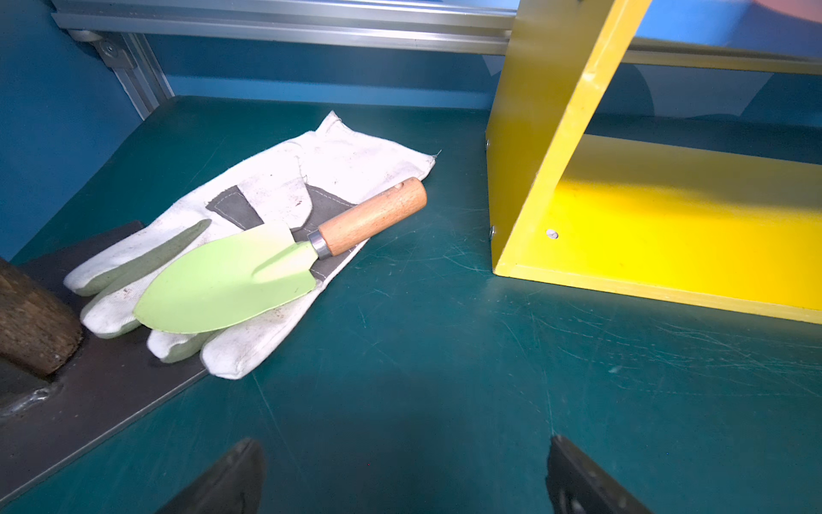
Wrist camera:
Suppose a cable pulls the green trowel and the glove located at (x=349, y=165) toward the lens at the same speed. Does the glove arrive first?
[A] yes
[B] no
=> [B] no
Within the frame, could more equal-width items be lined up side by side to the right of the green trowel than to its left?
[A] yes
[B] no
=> [A] yes
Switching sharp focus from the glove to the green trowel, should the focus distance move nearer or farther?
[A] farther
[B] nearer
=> [B] nearer
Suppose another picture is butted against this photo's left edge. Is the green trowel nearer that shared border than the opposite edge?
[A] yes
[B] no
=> [A] yes
